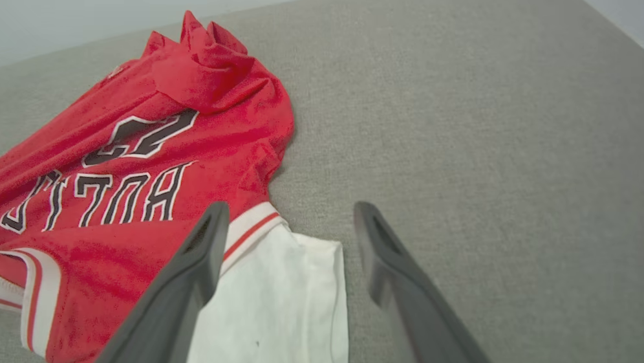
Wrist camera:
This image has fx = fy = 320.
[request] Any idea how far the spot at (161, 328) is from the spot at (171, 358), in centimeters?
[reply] About 0.6 cm.
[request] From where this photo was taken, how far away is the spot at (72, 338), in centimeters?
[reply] About 17.1 cm.
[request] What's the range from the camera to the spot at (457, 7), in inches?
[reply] About 14.3 in.
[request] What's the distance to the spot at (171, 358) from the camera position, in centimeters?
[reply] About 5.9 cm.
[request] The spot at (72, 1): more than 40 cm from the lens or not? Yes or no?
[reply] Yes.
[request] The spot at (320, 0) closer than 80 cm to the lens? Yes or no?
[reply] Yes.
